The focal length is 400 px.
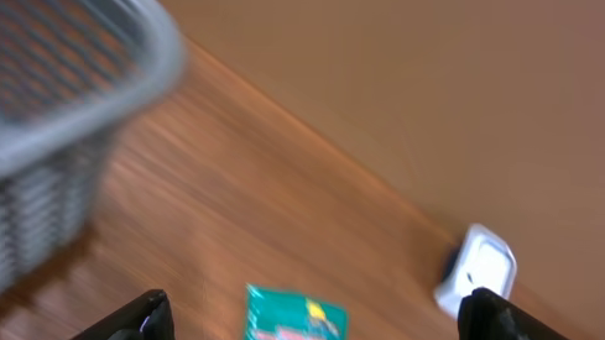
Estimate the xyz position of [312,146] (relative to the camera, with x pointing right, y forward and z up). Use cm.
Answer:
(1.8, 68.8, 4.0)

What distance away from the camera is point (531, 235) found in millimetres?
652

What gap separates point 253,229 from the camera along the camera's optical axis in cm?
55.3

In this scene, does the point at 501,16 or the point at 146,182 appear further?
the point at 146,182

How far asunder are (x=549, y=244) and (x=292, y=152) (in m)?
0.456

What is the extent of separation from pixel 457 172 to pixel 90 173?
523mm

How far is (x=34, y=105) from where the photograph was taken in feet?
1.332

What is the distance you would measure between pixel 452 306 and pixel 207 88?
516mm

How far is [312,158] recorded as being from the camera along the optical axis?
674 millimetres

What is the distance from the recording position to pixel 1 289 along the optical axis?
1.256ft

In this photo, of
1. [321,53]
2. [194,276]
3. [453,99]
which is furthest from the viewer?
[321,53]

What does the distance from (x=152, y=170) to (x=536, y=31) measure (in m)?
0.512

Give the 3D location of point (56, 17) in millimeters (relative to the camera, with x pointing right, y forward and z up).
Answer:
(-199, 333, 123)

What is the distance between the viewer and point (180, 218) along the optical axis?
0.519 m

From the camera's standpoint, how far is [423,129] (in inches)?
24.32

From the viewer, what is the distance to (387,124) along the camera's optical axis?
25.19 inches

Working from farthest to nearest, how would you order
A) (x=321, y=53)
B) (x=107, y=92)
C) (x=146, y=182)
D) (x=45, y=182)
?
(x=321, y=53)
(x=146, y=182)
(x=45, y=182)
(x=107, y=92)

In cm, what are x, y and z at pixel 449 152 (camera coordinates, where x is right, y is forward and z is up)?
(23.3, 62.3, 2.7)

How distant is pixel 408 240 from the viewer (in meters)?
0.665

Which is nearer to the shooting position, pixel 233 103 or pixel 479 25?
pixel 479 25

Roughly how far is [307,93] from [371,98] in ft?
0.366

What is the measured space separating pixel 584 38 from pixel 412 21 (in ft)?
0.667
